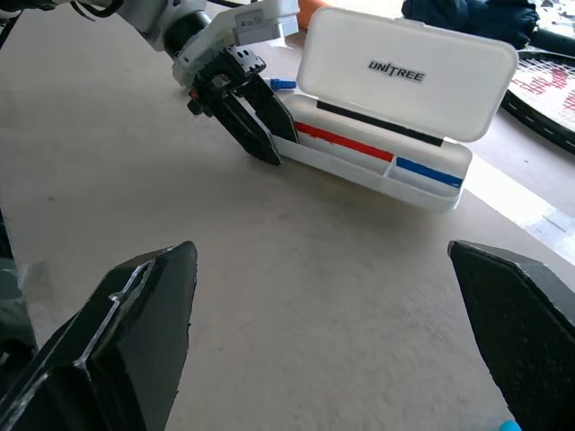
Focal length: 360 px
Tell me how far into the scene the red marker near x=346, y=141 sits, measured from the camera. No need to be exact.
Approx. 31 cm

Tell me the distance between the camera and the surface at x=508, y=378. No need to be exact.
Approx. 7 cm

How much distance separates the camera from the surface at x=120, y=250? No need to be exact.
Approx. 24 cm

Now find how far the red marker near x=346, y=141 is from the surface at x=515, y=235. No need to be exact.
Approx. 16 cm

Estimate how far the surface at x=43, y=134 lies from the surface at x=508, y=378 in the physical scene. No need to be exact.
Approx. 38 cm

